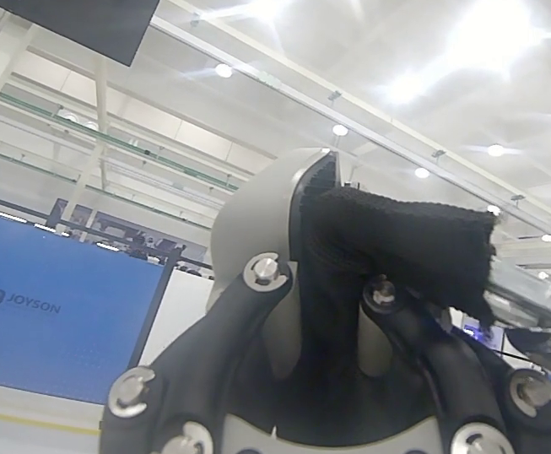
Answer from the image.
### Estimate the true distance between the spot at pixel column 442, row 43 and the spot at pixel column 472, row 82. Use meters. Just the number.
0.93

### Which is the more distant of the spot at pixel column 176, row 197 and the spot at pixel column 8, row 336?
spot at pixel column 176, row 197

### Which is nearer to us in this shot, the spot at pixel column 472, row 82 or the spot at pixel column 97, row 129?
spot at pixel column 472, row 82

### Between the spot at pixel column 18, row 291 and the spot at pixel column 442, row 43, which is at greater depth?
spot at pixel column 442, row 43

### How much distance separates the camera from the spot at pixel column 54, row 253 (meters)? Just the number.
2.77

